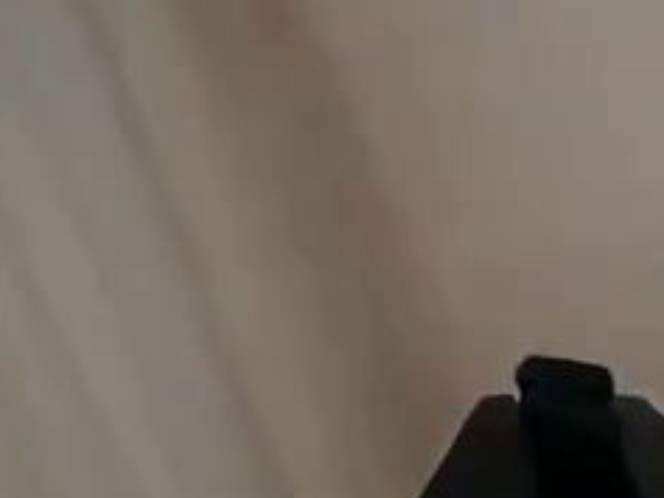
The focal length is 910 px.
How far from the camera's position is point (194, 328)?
0.223 metres

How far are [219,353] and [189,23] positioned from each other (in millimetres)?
78

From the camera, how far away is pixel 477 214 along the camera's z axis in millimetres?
205

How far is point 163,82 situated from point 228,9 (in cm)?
2.3

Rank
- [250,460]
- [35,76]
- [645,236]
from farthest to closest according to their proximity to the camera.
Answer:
[35,76] > [250,460] > [645,236]

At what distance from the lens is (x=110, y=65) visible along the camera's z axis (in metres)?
0.233

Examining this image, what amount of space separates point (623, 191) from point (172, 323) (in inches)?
4.31

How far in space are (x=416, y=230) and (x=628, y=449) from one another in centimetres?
12.6

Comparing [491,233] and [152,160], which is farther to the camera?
[152,160]

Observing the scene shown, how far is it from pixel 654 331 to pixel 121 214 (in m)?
0.128

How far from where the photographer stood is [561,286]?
198 mm

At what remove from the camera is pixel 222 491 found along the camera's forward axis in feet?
0.719

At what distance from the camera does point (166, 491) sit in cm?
22.3

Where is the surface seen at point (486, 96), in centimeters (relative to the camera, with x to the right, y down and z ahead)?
(3.5, -3.5, 20.6)

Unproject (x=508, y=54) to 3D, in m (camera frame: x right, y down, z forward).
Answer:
(0.040, -0.044, 0.205)

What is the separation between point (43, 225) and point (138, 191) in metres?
0.025

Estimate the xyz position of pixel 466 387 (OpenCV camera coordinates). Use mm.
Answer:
(30, 31, 203)

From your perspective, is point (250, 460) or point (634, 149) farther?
point (250, 460)

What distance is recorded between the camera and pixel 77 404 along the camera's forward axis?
231 mm

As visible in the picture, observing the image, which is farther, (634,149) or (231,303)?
(231,303)

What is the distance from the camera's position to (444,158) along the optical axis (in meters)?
0.208

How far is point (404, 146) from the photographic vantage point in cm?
21.1

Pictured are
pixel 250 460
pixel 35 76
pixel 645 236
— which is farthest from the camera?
pixel 35 76
